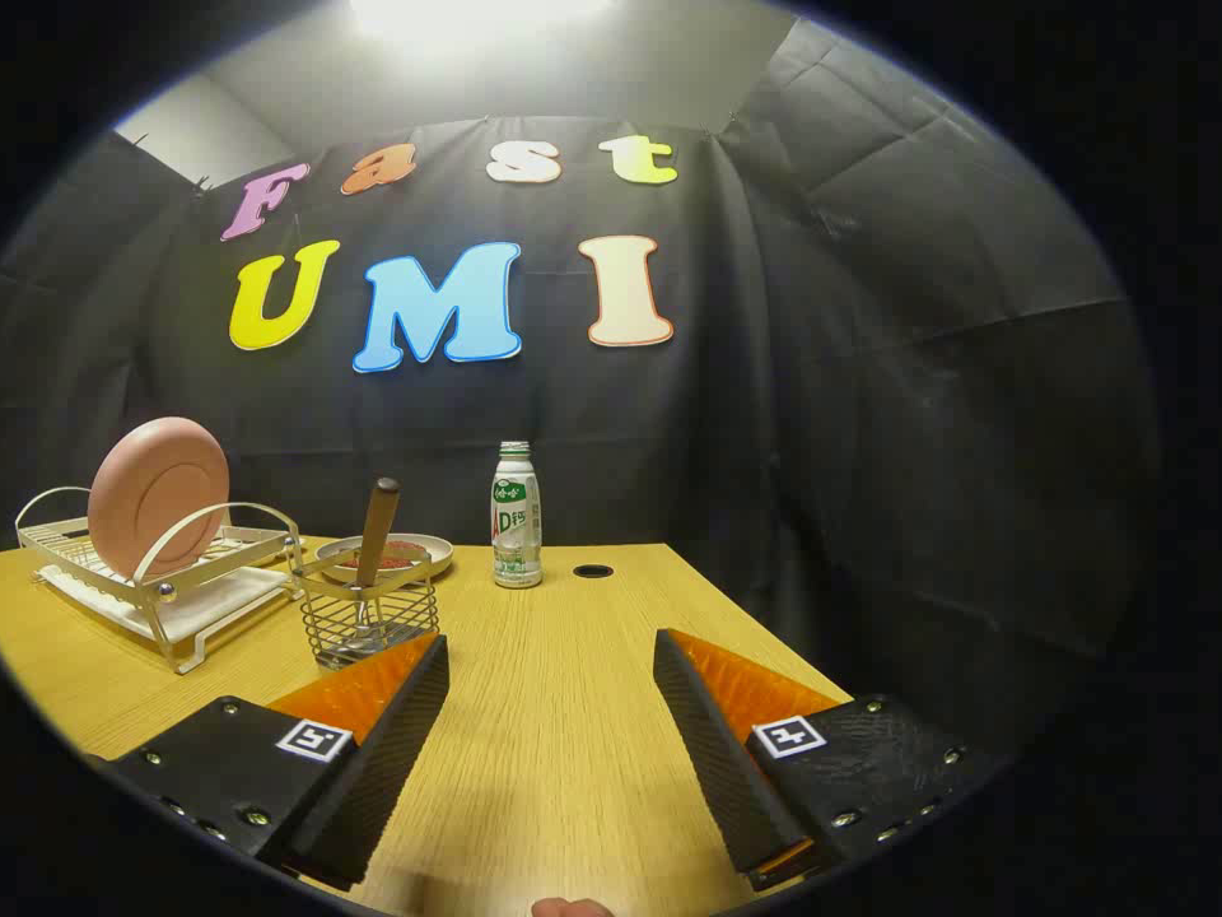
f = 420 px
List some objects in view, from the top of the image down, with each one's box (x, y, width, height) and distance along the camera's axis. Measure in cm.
- orange letter: [578, 236, 95, 110], 72.8 cm
- yellow letter: [229, 239, 111, 111], 71.3 cm
- blue letter: [353, 242, 169, 131], 72.8 cm
- white bottle: [490, 441, 52, 147], 47.9 cm
- brown handled utensil: [345, 478, 55, 175], 18.6 cm

